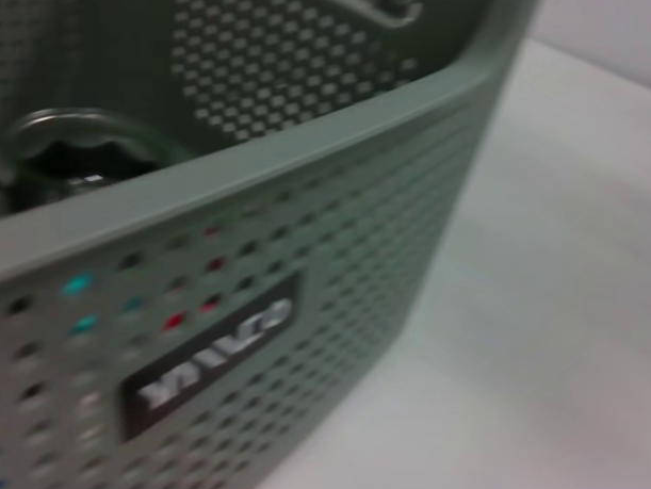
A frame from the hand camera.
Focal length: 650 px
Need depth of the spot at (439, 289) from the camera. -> I'd say 0.360 m.
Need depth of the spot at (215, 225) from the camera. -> I'd say 0.127 m.
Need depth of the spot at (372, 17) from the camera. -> I'd say 0.304 m.
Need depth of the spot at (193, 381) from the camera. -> I'd say 0.150 m.
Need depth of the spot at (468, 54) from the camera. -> I'd say 0.188 m.
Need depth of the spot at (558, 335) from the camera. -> I'd say 0.349 m.
